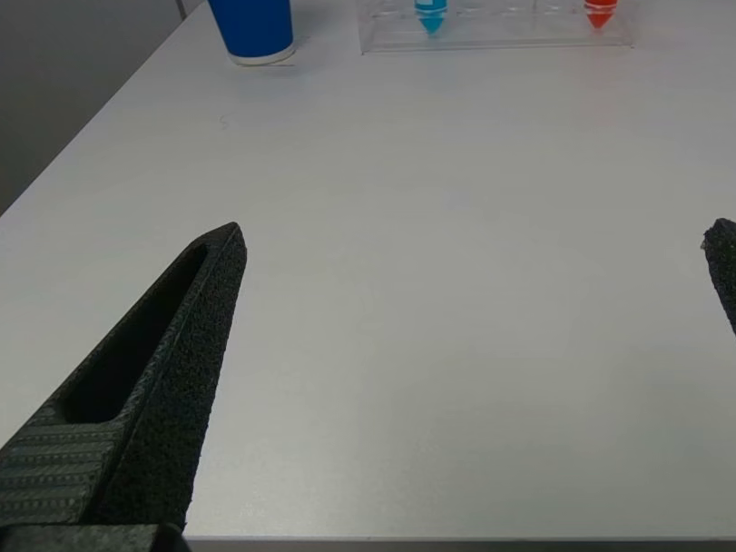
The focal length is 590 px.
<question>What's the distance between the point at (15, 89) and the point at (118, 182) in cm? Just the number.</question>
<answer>61.3</answer>
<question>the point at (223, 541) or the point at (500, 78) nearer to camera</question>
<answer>point at (223, 541)</answer>
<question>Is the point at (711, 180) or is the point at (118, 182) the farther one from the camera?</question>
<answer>point at (118, 182)</answer>
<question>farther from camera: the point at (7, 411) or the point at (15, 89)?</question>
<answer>point at (15, 89)</answer>
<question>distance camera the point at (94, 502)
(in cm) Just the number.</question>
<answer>6.9</answer>
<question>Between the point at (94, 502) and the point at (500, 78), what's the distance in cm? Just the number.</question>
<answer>45.3</answer>
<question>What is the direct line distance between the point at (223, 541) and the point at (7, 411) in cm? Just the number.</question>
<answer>12.8</answer>
